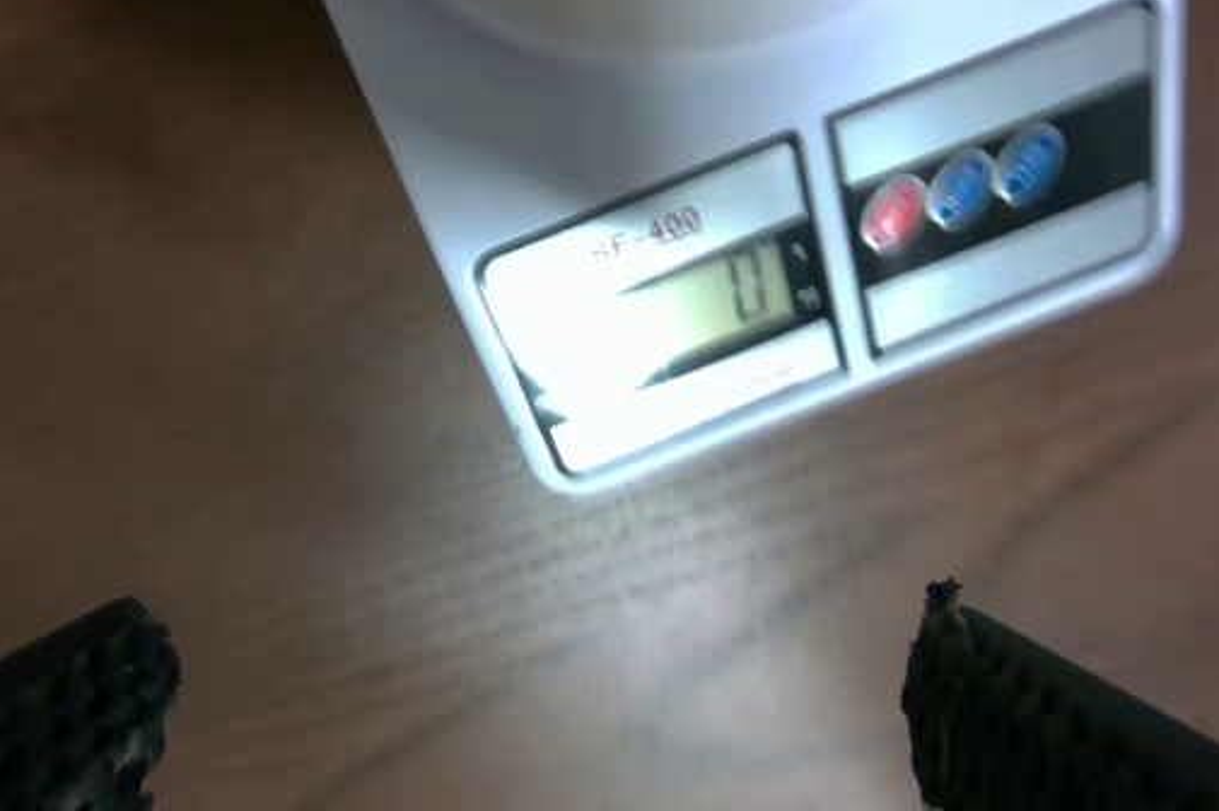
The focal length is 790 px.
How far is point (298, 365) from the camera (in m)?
0.179
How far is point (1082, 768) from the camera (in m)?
0.069
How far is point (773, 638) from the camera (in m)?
0.214
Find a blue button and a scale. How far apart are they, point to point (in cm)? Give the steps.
Blue button: pixel (964, 182), depth ≈ 16.0 cm
Scale: pixel (788, 160), depth ≈ 15.4 cm
Difference across the image ≈ 3.9 cm
Depth difference = 16.0 − 15.4 = 0.6 cm
Straight-line distance = √(difference across the image² + depth difference²) = √(3.9² + 0.6²) = 3.9 cm
